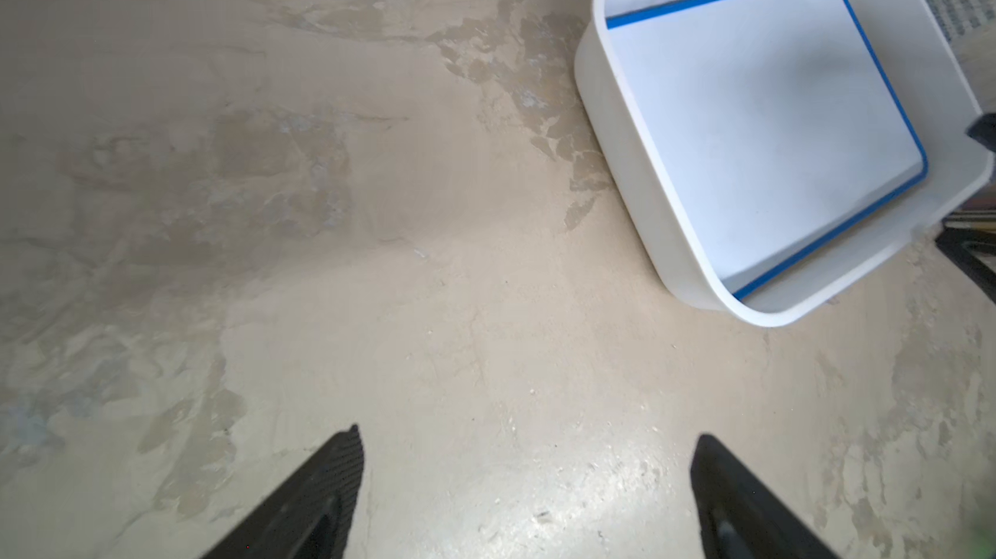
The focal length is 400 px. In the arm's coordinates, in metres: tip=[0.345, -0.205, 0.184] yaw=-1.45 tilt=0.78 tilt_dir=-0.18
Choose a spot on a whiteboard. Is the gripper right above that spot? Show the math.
Whiteboard: at (758, 126)
Going straight down, the gripper lands at: (454, 390)
Offset right in the picture: about 0.242 m
Offset up in the picture: about 0.191 m
Picture right, in the arm's axes = (cos(yaw), sin(yaw)) = (cos(-1.45), sin(-1.45)) = (0.121, -0.993)
Picture up, in the arm's axes = (-sin(yaw), cos(yaw)) = (0.993, 0.121)
Move = offset right * picture right + offset up * picture up = 0.242 * (0.121, -0.993) + 0.191 * (0.993, 0.121) = (0.219, -0.217) m
Goal = tip + move = (0.345, -0.205) + (0.219, -0.217) = (0.564, -0.422) m
Length of the move = sqrt(0.219^2 + (-0.217)^2) = 0.308 m
Lined up (within 0.02 m)? 0.308 >= 0.02, so no
